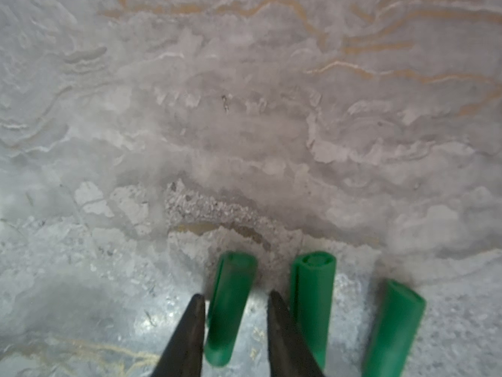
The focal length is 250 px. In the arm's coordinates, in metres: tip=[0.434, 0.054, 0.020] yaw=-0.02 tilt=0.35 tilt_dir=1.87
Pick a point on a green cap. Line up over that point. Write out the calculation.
Green cap: pixel (235, 268)
Where the gripper would land: (239, 307)
Offset right in the picture: about -0.001 m
Offset up in the picture: about 0.017 m
Picture right, in the arm's axes = (cos(yaw), sin(yaw)) = (cos(-0.02), sin(-0.02)) = (1.000, -0.020)
Picture up, in the arm's axes = (-sin(yaw), cos(yaw)) = (0.020, 1.000)
Move = offset right * picture right + offset up * picture up = -0.001 * (1.000, -0.020) + 0.017 * (0.020, 1.000) = (-0.001, 0.017) m
New position = tip + move = (0.434, 0.054) + (-0.001, 0.017) = (0.433, 0.071) m
Distance to move = sqrt((-0.001)^2 + 0.017^2) = 0.017 m
Lined up to begin with (within 0.02 m)? 0.017 < 0.02, so yes
